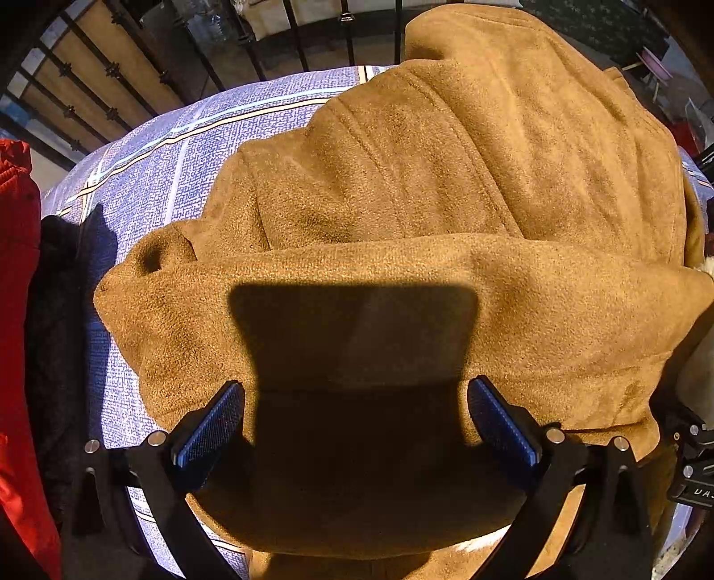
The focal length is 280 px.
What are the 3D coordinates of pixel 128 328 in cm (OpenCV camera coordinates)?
(-10.9, 1.4, 9.9)

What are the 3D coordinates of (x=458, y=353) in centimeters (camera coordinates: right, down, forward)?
(4.1, 2.2, 10.3)

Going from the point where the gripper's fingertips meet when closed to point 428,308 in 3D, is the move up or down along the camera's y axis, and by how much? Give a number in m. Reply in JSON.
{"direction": "up", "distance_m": 0.031}

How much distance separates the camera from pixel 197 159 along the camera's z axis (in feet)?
0.51

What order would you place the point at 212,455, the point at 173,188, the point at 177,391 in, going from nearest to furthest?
the point at 212,455, the point at 177,391, the point at 173,188

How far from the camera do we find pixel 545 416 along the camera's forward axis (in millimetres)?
94

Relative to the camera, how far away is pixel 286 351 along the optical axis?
104mm

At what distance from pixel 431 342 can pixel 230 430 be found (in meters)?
0.09

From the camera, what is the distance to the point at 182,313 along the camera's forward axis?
0.344 ft

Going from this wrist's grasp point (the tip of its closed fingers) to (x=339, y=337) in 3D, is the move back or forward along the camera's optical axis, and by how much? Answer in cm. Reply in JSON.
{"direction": "back", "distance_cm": 2.9}

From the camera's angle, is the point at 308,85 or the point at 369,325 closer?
the point at 369,325

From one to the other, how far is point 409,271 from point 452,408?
59 millimetres

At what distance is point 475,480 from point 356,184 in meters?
0.14

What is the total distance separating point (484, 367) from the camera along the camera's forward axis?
0.10 m

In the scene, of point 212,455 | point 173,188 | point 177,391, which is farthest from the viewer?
point 173,188

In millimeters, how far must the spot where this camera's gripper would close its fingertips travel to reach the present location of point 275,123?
169

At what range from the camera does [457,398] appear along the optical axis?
10.4 centimetres

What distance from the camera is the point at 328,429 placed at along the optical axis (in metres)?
0.10

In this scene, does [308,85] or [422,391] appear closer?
[422,391]

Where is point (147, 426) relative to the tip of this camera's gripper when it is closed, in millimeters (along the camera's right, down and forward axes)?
(-144, 55, 4)

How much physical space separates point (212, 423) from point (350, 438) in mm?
55

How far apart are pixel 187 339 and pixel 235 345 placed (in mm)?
26

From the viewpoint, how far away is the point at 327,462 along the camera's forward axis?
0.327 feet

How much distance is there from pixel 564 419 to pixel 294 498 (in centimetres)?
12.8

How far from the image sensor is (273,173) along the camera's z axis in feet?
0.41

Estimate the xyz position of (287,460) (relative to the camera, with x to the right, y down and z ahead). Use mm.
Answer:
(-29, 69, 100)

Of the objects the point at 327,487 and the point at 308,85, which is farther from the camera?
the point at 308,85
